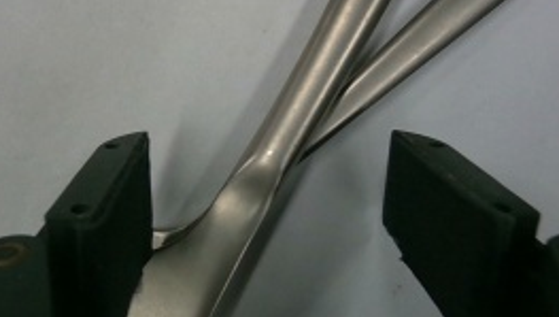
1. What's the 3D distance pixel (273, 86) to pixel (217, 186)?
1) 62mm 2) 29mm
2
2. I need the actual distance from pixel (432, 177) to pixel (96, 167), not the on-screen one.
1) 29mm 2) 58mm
2
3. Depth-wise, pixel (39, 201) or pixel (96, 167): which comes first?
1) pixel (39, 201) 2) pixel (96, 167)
2
